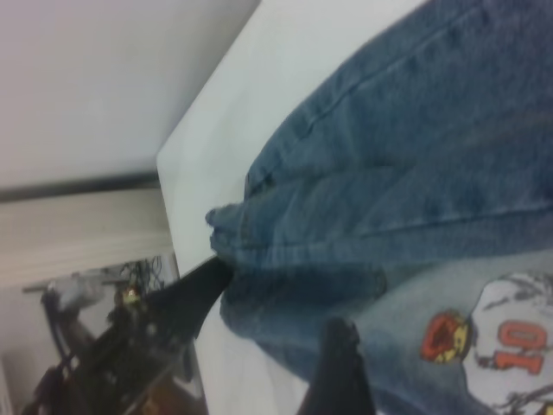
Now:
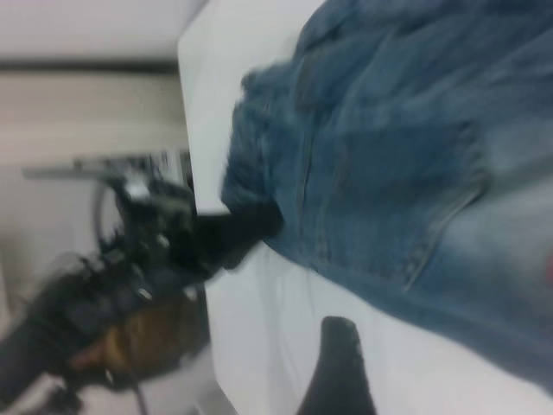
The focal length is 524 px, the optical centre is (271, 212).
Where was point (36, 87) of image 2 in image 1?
[32, 212]
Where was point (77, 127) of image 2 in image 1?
[71, 243]
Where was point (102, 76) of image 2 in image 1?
[92, 194]
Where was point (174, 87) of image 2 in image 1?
[158, 196]
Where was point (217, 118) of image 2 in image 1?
[197, 222]
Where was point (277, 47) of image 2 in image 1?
[237, 164]
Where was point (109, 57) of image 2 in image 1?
[98, 177]
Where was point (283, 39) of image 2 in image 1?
[240, 158]
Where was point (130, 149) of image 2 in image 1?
[122, 257]
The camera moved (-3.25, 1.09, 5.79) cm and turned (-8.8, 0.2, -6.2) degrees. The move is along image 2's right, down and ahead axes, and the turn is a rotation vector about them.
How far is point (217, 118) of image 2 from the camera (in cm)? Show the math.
In image 1: (197, 222)
Lens distortion: small
With the camera's turn undone = (197, 222) rotated by (8.8, -0.2, 6.2) degrees = (198, 133)
Disparity in x = 198 - 217 = -19 px
Pixels from centre = 198 - 271 = -73 px
Depth = (focal length × move right - pixels from centre × move ahead) / disparity = (524 × (-3.25) - (-73) × 5.79) / (-19) = (-1703 - (-422.67)) / (-19) = -1280.33 / (-19) = 67.4 cm
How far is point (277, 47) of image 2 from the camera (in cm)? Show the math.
In image 1: (237, 164)
Lens distortion: small
With the camera's turn undone = (237, 164) rotated by (8.8, -0.2, 6.2) degrees = (244, 78)
Disparity in x = 244 - 277 = -33 px
Pixels from centre = 244 - 271 = -27 px
Depth = (focal length × move right - pixels from centre × move ahead) / disparity = (524 × (-3.25) - (-27) × 5.79) / (-33) = (-1703 - (-156.33)) / (-33) = -1546.67 / (-33) = 46.9 cm
